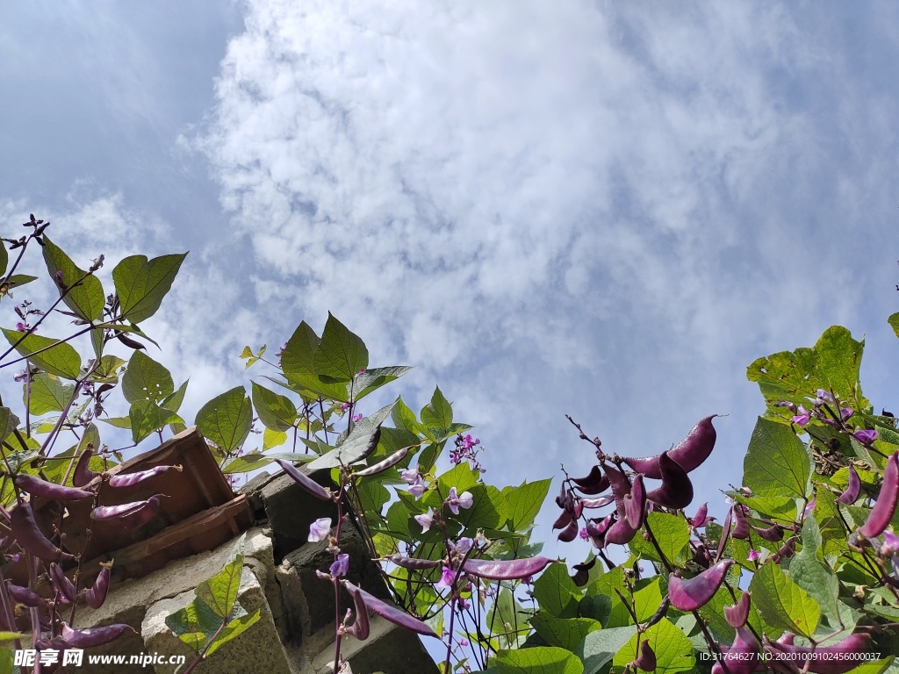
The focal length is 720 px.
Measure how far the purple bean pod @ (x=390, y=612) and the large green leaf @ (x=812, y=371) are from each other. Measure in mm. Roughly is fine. 511
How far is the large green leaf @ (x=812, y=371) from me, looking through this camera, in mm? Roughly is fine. 743
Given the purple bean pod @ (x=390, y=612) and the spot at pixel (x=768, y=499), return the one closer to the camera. purple bean pod @ (x=390, y=612)
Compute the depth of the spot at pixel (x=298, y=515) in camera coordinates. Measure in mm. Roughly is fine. 682
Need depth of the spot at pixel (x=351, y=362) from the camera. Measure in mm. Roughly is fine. 682
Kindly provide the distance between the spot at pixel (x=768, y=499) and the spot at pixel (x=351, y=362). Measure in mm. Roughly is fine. 388
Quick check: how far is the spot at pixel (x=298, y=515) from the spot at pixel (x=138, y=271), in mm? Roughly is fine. 282
